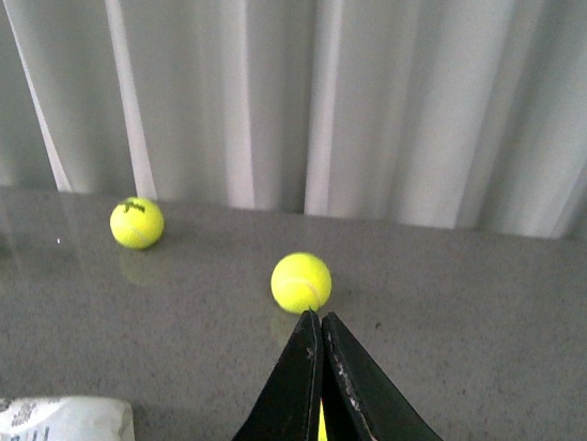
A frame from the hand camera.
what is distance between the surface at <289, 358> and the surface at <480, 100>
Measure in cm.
About 56.0cm.

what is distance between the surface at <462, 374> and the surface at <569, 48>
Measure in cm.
About 41.0cm.

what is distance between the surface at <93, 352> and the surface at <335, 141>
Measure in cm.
About 40.0cm.

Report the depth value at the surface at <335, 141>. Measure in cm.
About 59.9cm.

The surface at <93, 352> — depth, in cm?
About 42.2cm.

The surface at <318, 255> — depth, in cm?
About 57.8cm.

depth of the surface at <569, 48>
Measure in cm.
About 52.9cm.

